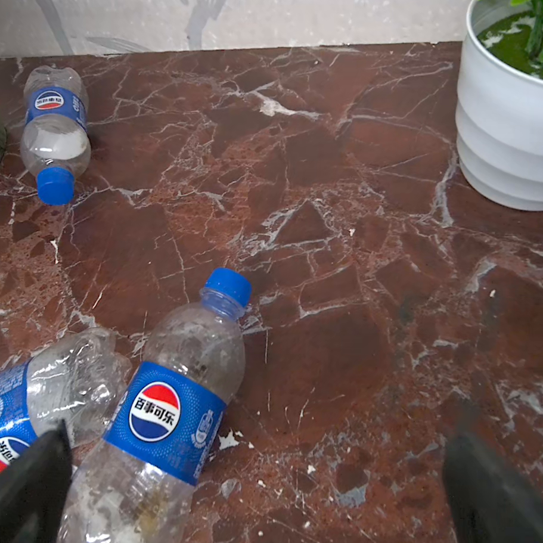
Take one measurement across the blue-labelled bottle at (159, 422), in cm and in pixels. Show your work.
True span: about 5.2 cm
Endpoints: (120, 407), (211, 443)
Span in the image = sqrt((211 - 120)^2 + (443 - 407)^2) = 98 px
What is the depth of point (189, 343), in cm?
22.8
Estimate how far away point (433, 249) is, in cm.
29.6
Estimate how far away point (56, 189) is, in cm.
35.9
